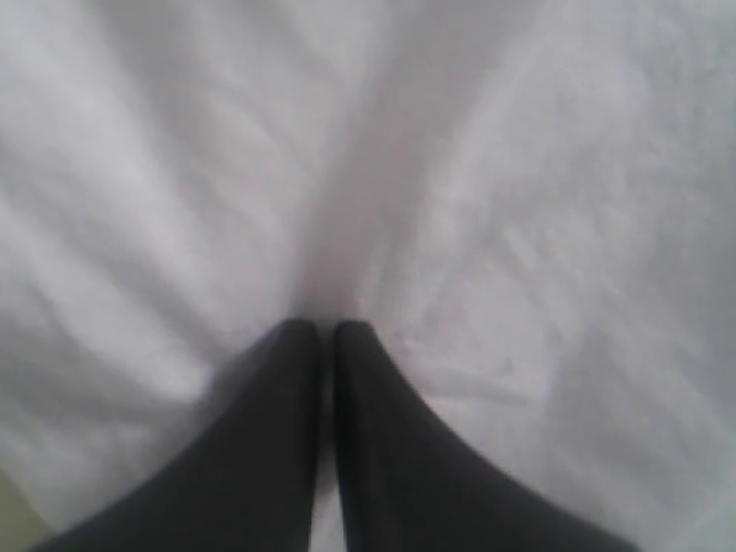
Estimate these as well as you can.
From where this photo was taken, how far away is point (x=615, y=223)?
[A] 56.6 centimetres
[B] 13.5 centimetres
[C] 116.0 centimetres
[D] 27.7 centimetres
[B]
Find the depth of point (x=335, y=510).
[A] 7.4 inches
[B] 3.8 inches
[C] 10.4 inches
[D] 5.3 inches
[D]
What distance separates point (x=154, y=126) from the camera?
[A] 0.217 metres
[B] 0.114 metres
[B]
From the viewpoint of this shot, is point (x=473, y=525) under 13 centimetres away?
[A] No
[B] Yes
[B]
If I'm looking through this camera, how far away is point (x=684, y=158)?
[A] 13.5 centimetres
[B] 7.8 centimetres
[A]
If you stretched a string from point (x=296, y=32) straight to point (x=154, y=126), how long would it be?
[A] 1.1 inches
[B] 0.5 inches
[A]
